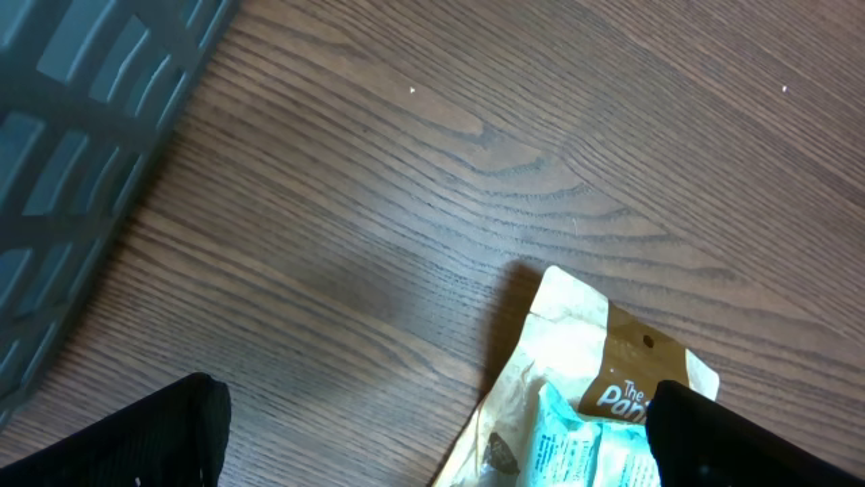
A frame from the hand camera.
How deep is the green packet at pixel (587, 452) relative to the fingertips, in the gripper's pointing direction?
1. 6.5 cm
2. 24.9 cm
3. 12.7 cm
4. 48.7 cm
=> 1
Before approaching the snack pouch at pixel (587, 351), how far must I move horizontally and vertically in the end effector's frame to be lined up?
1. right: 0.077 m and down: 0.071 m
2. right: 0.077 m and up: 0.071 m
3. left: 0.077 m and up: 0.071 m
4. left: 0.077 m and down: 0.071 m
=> 1
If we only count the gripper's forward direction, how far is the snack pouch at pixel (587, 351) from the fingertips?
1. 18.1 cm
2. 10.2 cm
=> 2
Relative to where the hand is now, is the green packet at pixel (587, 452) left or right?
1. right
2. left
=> 1
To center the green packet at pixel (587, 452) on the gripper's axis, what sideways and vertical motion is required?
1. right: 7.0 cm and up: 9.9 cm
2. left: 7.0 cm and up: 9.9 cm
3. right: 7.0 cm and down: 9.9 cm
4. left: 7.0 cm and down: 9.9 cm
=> 3
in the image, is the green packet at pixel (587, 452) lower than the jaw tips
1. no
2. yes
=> 2
